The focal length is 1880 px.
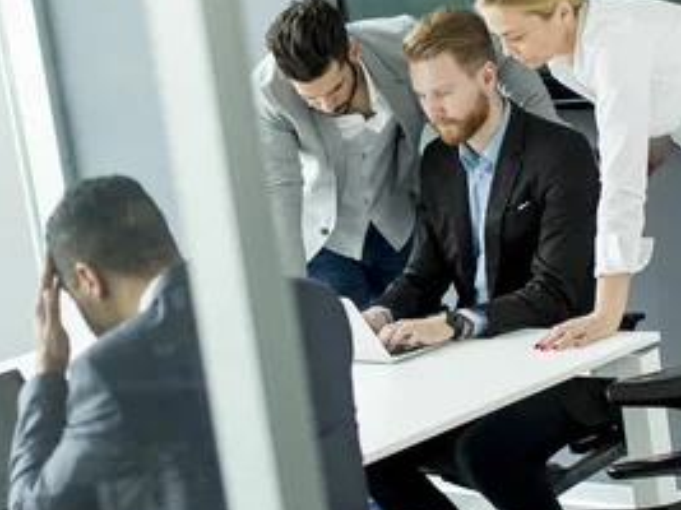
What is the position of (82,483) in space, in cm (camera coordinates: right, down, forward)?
(-22, 19, 158)

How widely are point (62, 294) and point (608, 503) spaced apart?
12.9 ft

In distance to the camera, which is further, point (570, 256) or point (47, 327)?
point (570, 256)

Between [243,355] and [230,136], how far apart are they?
0.59 feet

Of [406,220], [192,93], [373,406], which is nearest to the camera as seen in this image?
[192,93]

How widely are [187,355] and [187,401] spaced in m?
0.04

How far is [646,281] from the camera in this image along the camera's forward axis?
5.10 m

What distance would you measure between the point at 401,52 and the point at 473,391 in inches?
51.9

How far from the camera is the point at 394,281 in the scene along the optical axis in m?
4.64

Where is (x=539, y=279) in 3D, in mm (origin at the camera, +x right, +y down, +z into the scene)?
(438, 54, 4210)

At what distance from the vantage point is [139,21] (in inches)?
60.6

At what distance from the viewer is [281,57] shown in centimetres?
438

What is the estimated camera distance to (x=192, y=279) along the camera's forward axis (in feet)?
5.07

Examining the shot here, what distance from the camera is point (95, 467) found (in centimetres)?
157

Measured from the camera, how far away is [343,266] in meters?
4.78

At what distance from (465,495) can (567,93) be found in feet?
4.03

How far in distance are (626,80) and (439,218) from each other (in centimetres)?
67

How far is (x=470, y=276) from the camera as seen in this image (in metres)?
4.50

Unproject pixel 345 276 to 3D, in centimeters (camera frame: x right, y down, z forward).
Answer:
(1, 6, 478)

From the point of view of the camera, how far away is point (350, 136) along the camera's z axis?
465 centimetres

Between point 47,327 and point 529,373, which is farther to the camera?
point 529,373

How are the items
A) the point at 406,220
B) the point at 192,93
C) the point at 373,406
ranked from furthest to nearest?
the point at 406,220 → the point at 373,406 → the point at 192,93

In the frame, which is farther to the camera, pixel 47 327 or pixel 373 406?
pixel 373 406
